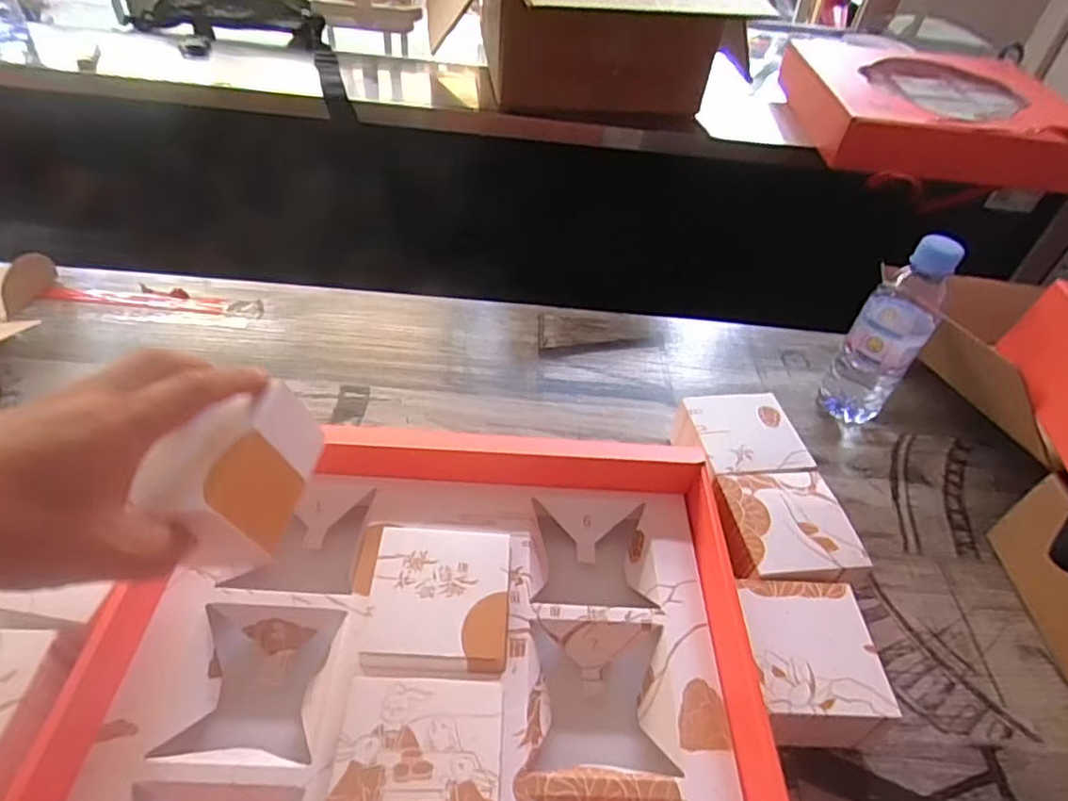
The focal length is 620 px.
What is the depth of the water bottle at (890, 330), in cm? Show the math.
Opposite edges: (950, 237), (835, 418)
Real span ~ 19.1 cm
Span in the image = sqrt((950 - 835)**2 + (418 - 237)**2) = 214 px
Depth = focal length * real span / span in the image = 620 * 19.1 / 214 = 55.3 cm
